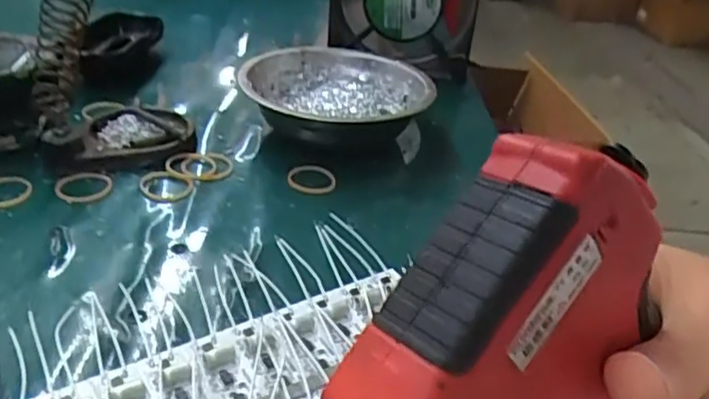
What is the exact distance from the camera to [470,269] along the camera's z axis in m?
0.141

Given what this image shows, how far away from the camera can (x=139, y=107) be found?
1.476 ft

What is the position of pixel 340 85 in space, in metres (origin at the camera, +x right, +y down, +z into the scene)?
(-0.010, -0.084, 0.485)

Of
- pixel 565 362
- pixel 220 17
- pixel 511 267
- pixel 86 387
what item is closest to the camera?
pixel 511 267

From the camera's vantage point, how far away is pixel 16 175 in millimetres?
379

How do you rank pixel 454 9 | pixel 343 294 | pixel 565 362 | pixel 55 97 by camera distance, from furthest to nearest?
pixel 454 9 > pixel 55 97 > pixel 343 294 > pixel 565 362

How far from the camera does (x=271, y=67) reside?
47.3 cm

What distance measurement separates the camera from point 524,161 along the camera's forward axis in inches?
5.89

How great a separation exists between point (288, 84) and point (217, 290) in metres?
0.223

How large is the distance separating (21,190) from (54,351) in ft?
0.474

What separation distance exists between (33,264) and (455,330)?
24.3 cm

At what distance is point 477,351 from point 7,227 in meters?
0.283

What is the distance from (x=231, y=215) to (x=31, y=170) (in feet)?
0.420

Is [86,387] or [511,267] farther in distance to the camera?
[86,387]

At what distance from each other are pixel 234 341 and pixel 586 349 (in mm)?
153

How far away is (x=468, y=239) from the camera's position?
0.476 ft

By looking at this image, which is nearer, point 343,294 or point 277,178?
point 343,294

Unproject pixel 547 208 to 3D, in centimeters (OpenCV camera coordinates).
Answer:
(4.1, 0.2, 13.9)

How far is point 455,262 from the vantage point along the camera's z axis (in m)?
0.143

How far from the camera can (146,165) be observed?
0.397 m

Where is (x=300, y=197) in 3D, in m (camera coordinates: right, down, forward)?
(-0.031, -0.001, 0.380)

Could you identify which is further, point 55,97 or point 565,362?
point 55,97

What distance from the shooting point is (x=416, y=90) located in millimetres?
453
